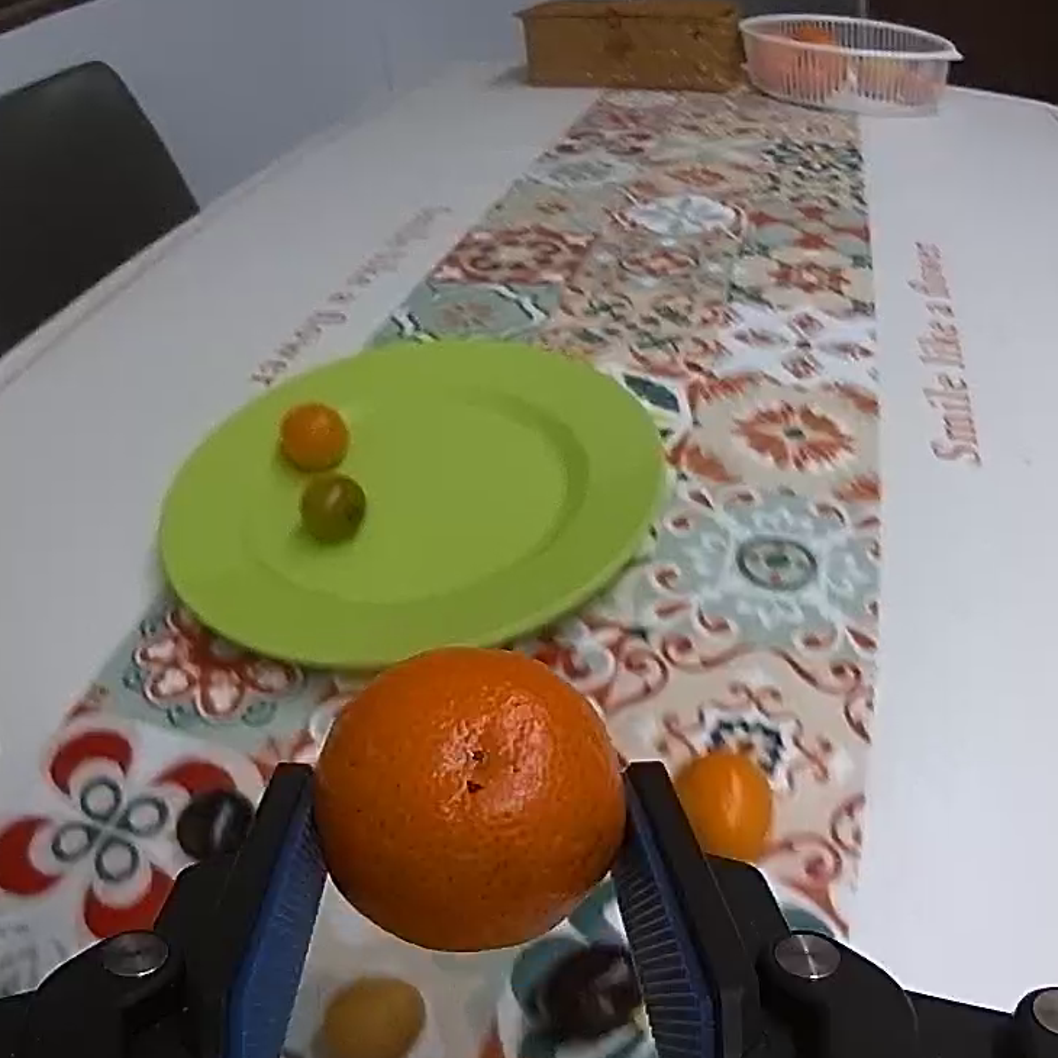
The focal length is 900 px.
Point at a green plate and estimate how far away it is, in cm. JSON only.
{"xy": [507, 471], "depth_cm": 39.7}
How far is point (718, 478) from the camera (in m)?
0.384
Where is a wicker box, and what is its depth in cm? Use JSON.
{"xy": [580, 39], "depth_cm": 93.4}
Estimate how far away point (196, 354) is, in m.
0.546
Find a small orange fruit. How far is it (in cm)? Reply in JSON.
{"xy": [467, 779], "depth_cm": 10.3}
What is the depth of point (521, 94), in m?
0.963
